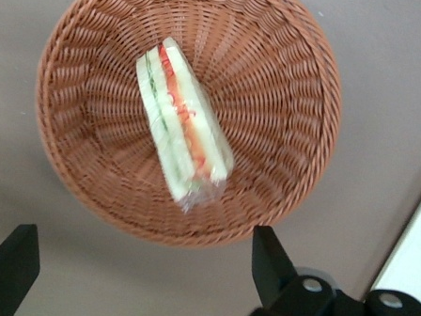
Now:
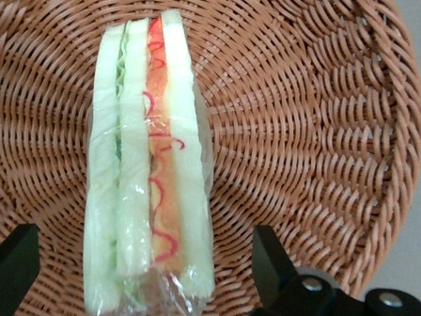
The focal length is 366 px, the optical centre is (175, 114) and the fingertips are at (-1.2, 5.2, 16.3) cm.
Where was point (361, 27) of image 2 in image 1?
[304, 44]
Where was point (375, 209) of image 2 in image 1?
[315, 148]
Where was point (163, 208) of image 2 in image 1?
[194, 146]
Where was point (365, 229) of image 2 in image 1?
[309, 159]
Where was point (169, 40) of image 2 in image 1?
[171, 57]
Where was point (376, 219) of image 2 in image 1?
[314, 155]
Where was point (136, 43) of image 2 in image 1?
[155, 65]
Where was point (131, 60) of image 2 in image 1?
[155, 76]
